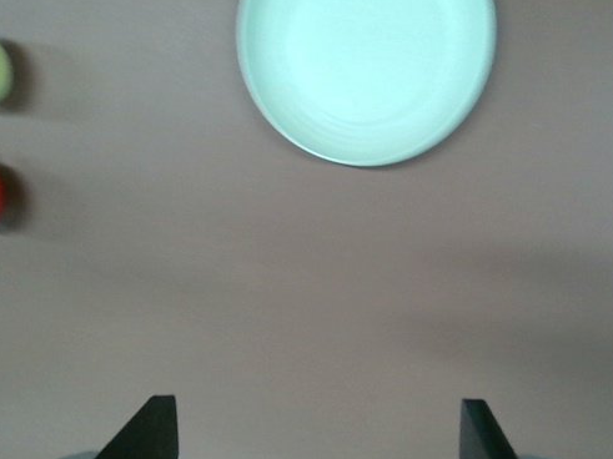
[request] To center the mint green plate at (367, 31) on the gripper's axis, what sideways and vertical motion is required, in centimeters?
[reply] Go 2.5 cm to the right and 21.4 cm up.
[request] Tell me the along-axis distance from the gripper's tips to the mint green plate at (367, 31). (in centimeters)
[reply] About 31.3 cm.
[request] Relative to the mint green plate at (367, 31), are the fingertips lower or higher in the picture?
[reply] In the picture, the fingertips appear lower than the mint green plate at (367, 31).
